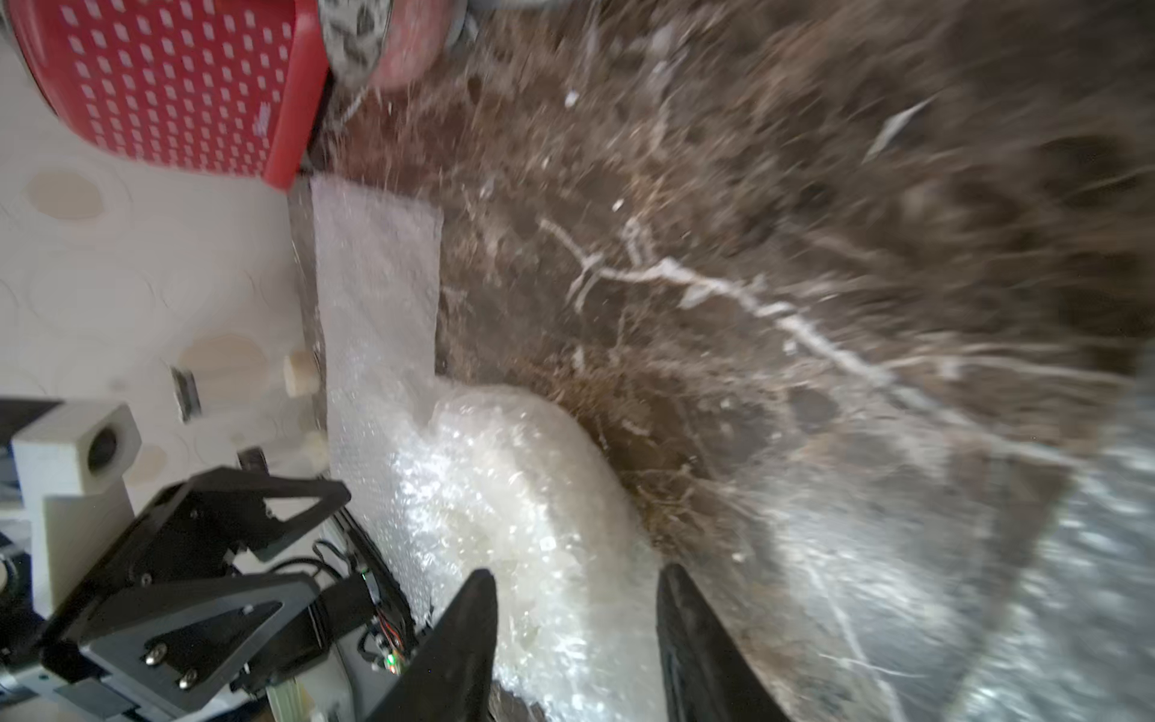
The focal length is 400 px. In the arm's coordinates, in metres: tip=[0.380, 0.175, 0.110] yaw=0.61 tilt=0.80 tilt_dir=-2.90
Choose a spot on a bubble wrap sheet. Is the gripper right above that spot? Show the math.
Bubble wrap sheet: pixel (479, 477)
Spot straight below the gripper: (745, 456)
Gap right in the picture ≈ -0.073 m
Gap up in the picture ≈ -0.006 m
Picture right, in the arm's axes = (cos(yaw), sin(yaw)) = (cos(0.61), sin(0.61)) = (0.820, 0.573)
Picture up, in the arm's axes = (-sin(yaw), cos(yaw)) = (-0.573, 0.820)
Move = gap right × picture right + gap up × picture up = -0.073 × (0.820, 0.573) + (-0.006) × (-0.573, 0.820) = (-0.056, -0.047) m
Target = tip + move = (0.380, 0.175) + (-0.056, -0.047) = (0.324, 0.128) m
Length of the move = √((-0.056)² + (-0.047)²) = 0.073 m
Lined up (within 0.02 m)? 0.073 ≥ 0.02, so no
